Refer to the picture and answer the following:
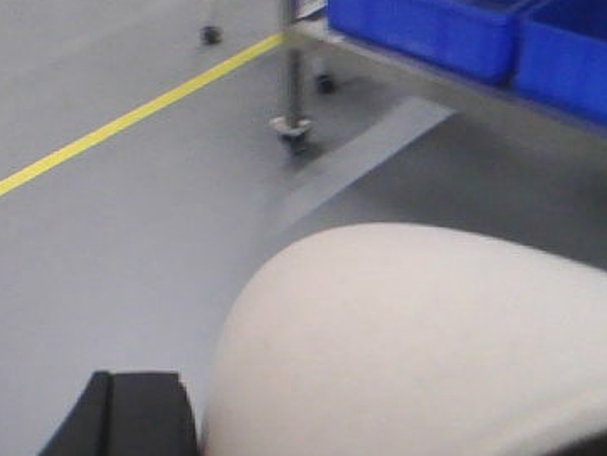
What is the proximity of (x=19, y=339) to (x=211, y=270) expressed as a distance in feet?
1.416

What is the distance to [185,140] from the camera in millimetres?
2191

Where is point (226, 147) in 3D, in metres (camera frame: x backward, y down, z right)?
(-2.164, -0.212, -0.201)

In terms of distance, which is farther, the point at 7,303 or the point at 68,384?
the point at 7,303

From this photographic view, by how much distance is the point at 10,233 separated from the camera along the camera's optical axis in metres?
1.916

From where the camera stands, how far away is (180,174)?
6.812 feet

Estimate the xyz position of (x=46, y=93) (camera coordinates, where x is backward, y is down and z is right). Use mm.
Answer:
(-2419, -404, -767)

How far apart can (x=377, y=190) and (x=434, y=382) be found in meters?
1.927

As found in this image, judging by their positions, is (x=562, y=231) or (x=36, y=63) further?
(x=36, y=63)

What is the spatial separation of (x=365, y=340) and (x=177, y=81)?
7.905 feet

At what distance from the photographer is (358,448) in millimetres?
86

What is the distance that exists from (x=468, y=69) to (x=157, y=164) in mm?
842

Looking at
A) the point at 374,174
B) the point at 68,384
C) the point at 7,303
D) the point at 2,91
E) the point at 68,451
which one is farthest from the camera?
the point at 2,91

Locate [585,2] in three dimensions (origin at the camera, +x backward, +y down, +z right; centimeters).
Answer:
(-167.4, -43.3, 53.5)

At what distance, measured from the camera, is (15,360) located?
1619 millimetres

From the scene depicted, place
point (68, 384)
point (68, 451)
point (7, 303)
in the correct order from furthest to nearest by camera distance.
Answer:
point (7, 303) > point (68, 384) > point (68, 451)

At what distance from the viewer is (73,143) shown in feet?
7.233

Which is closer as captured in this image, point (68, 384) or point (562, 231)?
point (68, 384)

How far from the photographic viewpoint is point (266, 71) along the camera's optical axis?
245.6 centimetres

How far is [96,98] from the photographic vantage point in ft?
7.834

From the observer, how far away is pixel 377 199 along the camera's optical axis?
1.985 m

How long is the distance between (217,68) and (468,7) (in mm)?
1086

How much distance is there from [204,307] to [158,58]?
3.657ft
